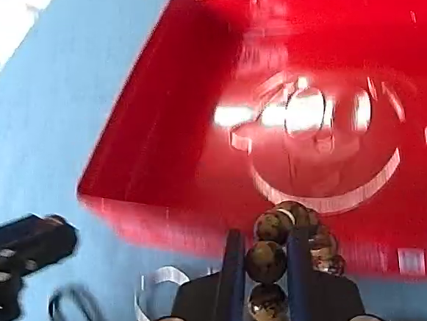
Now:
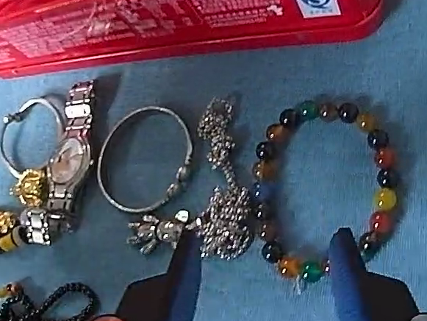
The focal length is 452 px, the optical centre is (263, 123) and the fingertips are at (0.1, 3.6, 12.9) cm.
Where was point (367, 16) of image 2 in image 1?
out of view
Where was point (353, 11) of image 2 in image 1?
out of view
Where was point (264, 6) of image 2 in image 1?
[373, 260]
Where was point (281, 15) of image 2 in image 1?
[384, 268]
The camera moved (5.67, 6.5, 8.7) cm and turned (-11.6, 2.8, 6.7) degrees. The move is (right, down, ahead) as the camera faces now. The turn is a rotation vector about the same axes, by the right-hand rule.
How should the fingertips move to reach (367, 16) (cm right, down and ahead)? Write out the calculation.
Same point in image 1: out of view, so can't triangulate
Estimated depth: about 17.2 cm
Right of the camera: about 4.1 cm
Down from the camera: about -4.2 cm
Offset = (right, down, depth) - fingertips = (4.1, -4.2, 17.2) - (0.1, 3.6, 12.9) = (4.0, -7.8, 4.3) cm
If I closed now, would that point be between the fingertips? no
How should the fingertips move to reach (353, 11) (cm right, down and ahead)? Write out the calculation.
Same point in image 1: out of view, so can't triangulate
Estimated depth: about 16.7 cm
Right of the camera: about 3.5 cm
Down from the camera: about -4.3 cm
Offset = (right, down, depth) - fingertips = (3.5, -4.3, 16.7) - (0.1, 3.6, 12.9) = (3.4, -7.9, 3.8) cm
If I closed now, would that point be between the fingertips? no
